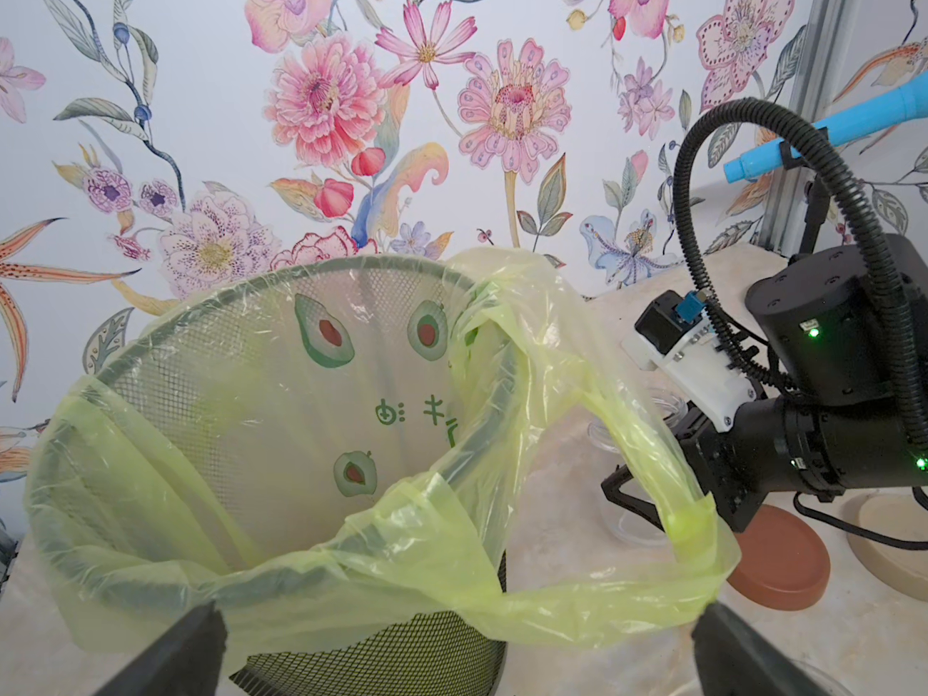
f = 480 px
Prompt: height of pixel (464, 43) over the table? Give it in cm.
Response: Relative to the table, the height of pixel (464, 43) is 34.6 centimetres.

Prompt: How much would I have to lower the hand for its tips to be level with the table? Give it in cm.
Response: To bring its tips level with the table, the hand must descend 31.0 centimetres.

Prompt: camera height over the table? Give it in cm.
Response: The camera is 40.8 centimetres above the table.

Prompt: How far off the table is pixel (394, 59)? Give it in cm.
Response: Measured up from the table, pixel (394, 59) is at 34.6 centimetres.

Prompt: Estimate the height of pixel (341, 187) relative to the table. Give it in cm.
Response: Pixel (341, 187) is 24.4 centimetres above the table.

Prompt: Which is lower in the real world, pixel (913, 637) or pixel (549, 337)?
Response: Of pixel (913, 637) and pixel (549, 337), pixel (913, 637) is lower.

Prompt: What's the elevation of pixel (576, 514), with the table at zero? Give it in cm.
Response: Measured up from the table, pixel (576, 514) is at 0.0 centimetres.

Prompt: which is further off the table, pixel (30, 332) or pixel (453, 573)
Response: Of pixel (30, 332) and pixel (453, 573), pixel (453, 573) is higher.

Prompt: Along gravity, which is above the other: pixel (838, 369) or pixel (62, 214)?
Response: The one that's higher is pixel (62, 214).

